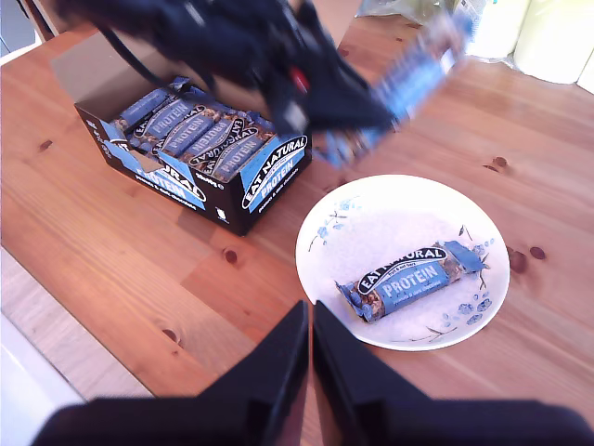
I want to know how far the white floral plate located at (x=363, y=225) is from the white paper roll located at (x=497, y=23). 36.8cm
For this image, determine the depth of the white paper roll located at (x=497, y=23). 58.0cm
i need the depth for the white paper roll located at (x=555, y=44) 55.5cm
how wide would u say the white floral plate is 19.1cm
